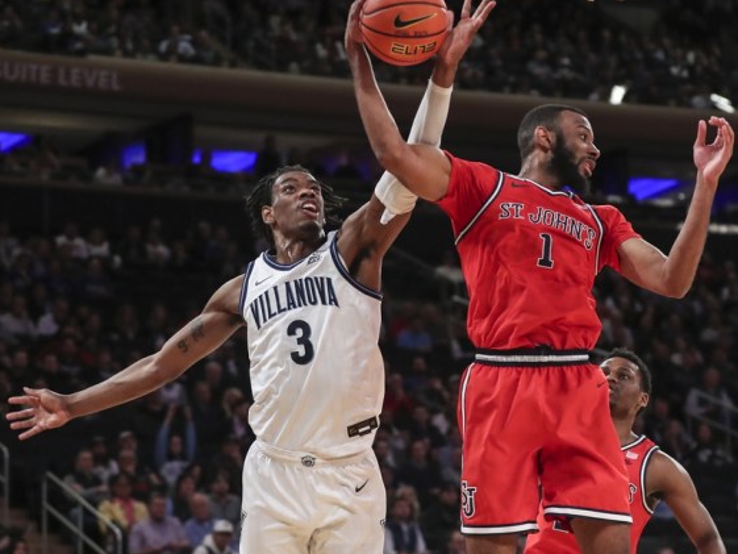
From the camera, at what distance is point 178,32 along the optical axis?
78.9 feet

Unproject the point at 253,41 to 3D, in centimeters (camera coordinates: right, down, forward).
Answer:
(-185, -376, 2466)

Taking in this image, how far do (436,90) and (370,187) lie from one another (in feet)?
62.0

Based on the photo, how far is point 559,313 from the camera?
232 inches

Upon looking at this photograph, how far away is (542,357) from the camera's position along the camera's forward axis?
5.86 meters

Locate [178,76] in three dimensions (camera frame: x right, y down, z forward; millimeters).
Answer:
(-2936, -3078, 23782)

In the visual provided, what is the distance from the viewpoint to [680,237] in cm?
576

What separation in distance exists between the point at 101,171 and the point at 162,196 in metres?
1.00

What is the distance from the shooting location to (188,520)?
46.5 feet

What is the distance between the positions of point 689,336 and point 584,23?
8.38 metres

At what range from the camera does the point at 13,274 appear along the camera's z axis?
19118 mm

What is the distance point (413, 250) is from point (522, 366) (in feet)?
62.8

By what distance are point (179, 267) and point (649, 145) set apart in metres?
10.5

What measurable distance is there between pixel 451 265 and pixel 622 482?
1736cm

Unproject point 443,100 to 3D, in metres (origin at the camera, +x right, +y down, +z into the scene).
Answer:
(0.29, -0.67, 5.86)

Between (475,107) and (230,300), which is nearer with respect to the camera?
(230,300)

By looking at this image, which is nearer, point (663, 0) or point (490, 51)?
point (490, 51)

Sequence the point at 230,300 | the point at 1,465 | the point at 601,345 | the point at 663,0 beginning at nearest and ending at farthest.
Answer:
the point at 230,300
the point at 1,465
the point at 601,345
the point at 663,0

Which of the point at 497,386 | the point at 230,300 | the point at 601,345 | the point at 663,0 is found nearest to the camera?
the point at 497,386

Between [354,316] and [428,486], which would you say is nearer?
[354,316]

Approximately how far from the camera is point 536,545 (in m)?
6.98

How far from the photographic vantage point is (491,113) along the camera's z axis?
25626mm

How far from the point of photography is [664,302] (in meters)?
23.5
